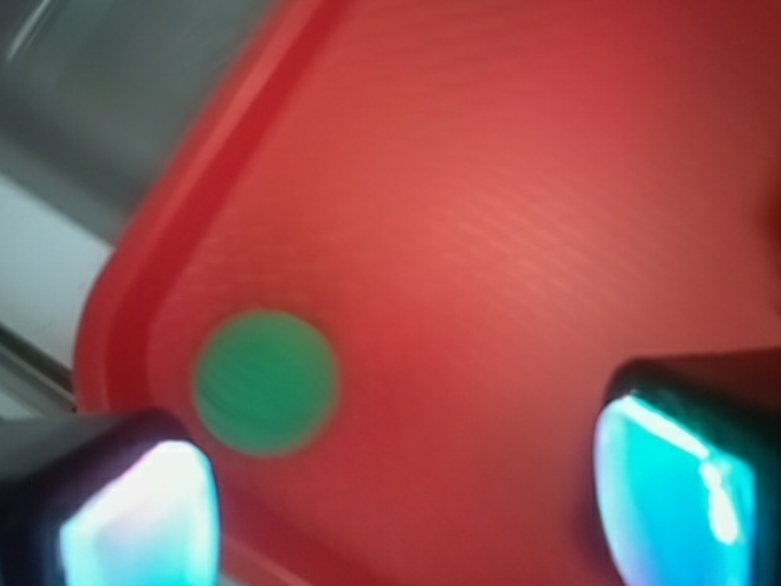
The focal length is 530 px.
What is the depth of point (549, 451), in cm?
17.9
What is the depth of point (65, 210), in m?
0.18
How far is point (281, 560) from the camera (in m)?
0.16
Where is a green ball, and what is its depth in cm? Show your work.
Location: (267, 367)
Edges: (194, 383), (336, 383)
Size in pixels = 336 - 194 = 142 px
Physical size ~ 4.8 cm
Distance from the camera = focal length * physical size / size in pixels = 530 * 4.8 / 142 = 17.9 cm
